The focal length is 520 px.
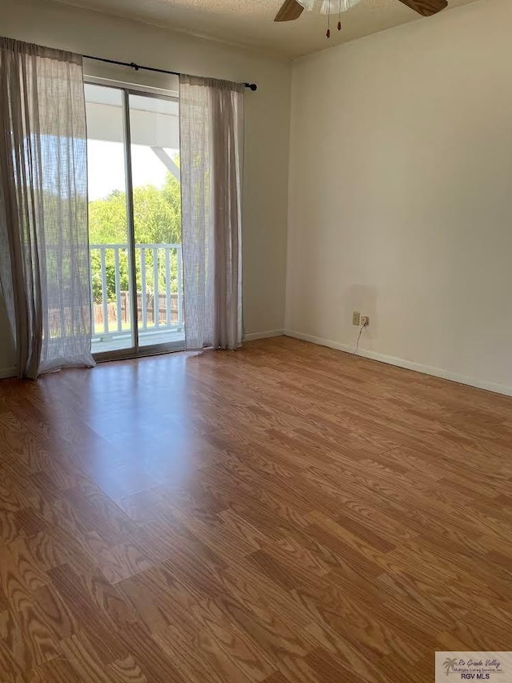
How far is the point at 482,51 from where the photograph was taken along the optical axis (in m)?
3.40

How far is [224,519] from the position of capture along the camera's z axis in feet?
6.66

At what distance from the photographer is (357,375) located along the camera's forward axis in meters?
3.99

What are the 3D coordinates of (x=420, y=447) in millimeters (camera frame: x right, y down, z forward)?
(869, 560, 2725)

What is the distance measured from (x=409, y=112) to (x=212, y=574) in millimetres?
3556

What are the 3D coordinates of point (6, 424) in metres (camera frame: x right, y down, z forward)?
(-1.41, 0.47, 2.92)

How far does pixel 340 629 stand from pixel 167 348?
3.34 m

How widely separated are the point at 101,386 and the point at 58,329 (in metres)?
0.60

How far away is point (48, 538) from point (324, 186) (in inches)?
148

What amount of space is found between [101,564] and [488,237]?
10.2 feet

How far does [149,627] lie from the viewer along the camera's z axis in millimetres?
1488

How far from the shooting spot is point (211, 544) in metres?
1.88

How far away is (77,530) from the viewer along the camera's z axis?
1946 millimetres

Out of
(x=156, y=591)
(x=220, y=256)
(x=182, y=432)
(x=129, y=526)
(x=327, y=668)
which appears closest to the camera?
(x=327, y=668)

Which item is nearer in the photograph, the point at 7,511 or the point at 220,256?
the point at 7,511

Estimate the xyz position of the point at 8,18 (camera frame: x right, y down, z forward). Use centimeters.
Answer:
(-160, -209, 337)

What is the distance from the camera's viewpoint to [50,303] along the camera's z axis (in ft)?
12.3

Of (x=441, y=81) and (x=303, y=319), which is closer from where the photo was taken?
(x=441, y=81)

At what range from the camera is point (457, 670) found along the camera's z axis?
1.37 m

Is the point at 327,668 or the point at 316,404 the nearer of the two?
the point at 327,668

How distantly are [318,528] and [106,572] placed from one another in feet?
2.58

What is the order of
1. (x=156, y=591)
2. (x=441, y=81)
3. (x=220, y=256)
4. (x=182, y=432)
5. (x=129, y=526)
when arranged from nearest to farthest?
(x=156, y=591) → (x=129, y=526) → (x=182, y=432) → (x=441, y=81) → (x=220, y=256)

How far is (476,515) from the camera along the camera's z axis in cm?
209
